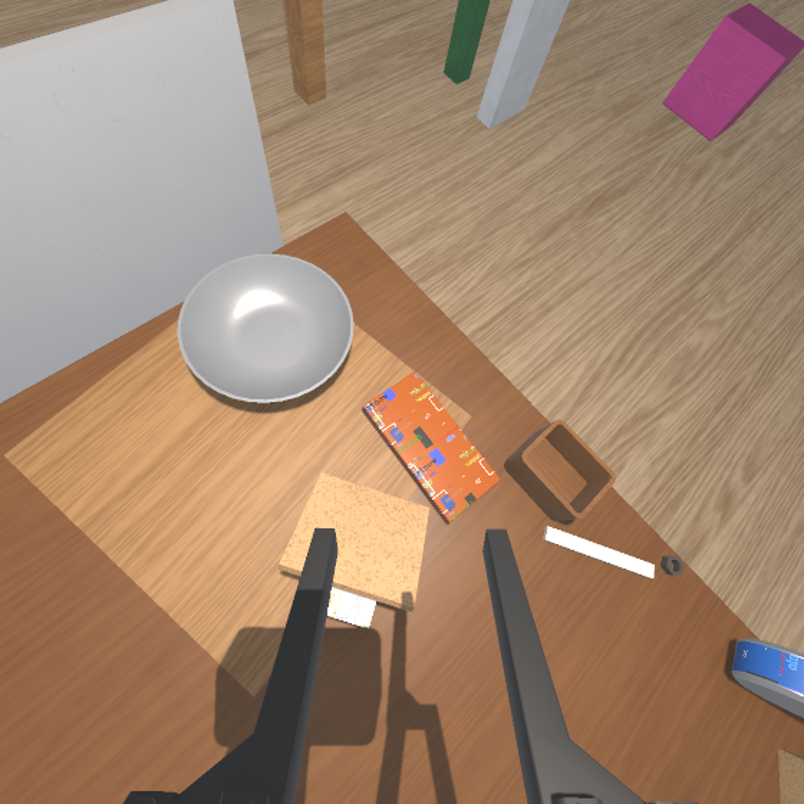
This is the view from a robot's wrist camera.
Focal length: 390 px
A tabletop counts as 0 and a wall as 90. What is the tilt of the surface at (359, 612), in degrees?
0

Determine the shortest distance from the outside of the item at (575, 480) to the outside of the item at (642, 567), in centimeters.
0.8

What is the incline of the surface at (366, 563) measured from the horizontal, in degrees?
30

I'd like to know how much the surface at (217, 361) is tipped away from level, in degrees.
38

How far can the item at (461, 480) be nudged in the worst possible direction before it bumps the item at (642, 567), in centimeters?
6.4

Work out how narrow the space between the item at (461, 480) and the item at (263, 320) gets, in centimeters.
4.2

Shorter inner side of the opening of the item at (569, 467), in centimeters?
5.2

